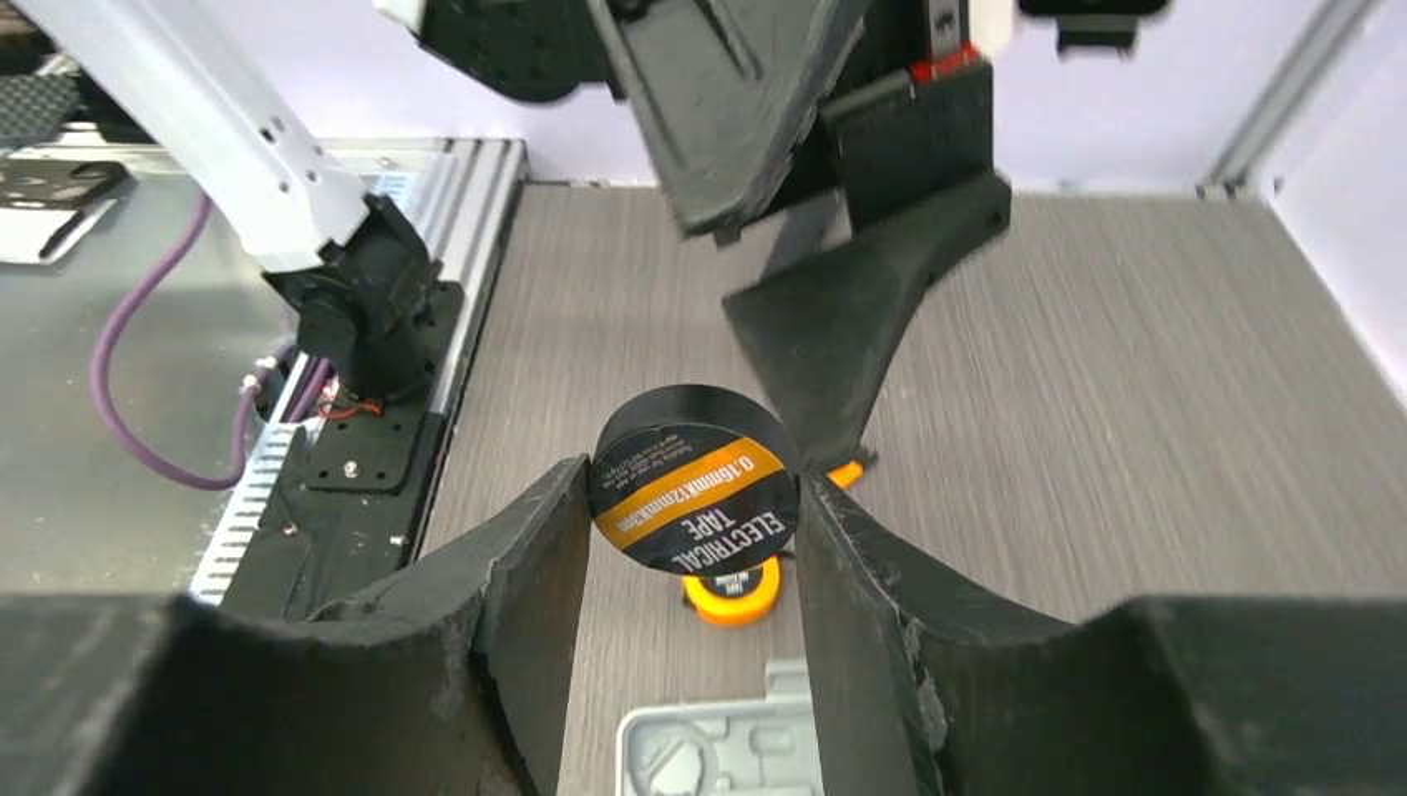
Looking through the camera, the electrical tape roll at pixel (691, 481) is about 14 cm away.
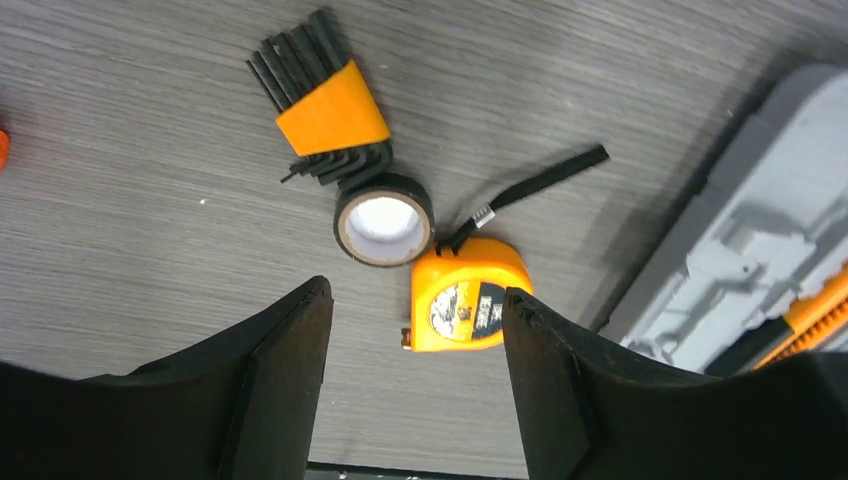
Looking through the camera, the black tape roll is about 18 cm away.
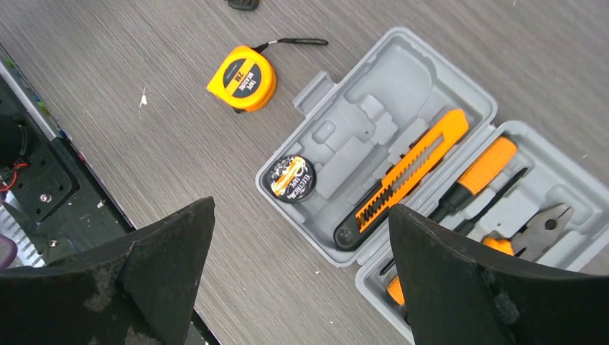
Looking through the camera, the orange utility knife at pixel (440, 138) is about 27 cm away.
